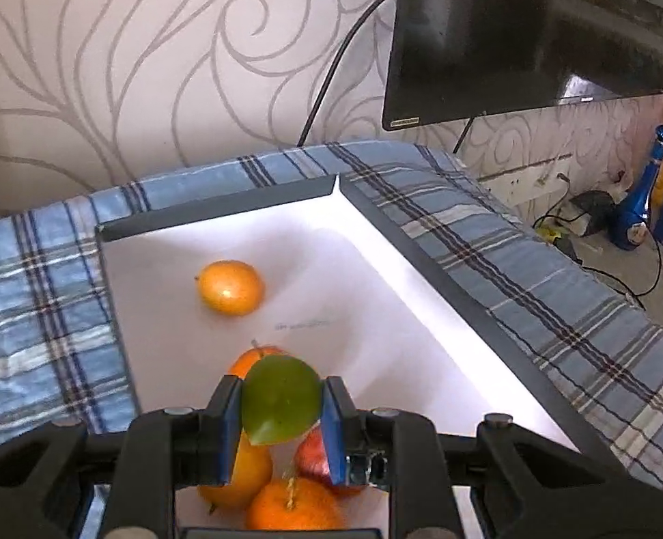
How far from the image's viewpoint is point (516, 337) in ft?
0.995

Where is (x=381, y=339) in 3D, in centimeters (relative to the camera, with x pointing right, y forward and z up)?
(2.9, 28.9, -3.9)

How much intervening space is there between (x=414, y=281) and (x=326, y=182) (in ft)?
0.332

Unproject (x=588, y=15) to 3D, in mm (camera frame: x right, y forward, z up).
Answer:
(413, 657, 393)

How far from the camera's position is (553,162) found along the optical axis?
98.5 centimetres

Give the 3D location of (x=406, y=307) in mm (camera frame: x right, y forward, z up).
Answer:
(46, 312, -23)

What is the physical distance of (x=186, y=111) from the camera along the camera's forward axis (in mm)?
504

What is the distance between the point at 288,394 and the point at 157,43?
0.427m

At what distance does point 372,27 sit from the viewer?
56.8 cm

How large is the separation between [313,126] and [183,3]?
22.6cm

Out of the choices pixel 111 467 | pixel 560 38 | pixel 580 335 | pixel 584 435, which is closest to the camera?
pixel 111 467

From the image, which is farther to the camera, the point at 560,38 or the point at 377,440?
the point at 560,38

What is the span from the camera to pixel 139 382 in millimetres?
243

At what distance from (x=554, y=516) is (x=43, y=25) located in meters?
0.488

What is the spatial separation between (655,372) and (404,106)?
0.393 metres

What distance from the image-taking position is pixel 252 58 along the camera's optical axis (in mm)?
510

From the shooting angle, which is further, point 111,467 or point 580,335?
point 580,335

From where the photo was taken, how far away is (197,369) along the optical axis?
0.846 feet

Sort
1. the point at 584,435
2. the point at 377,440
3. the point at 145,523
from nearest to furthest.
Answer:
1. the point at 145,523
2. the point at 377,440
3. the point at 584,435

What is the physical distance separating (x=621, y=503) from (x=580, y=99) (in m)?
0.869

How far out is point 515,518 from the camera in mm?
70

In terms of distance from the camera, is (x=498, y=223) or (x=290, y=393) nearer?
(x=290, y=393)

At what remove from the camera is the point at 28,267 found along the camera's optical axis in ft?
0.966
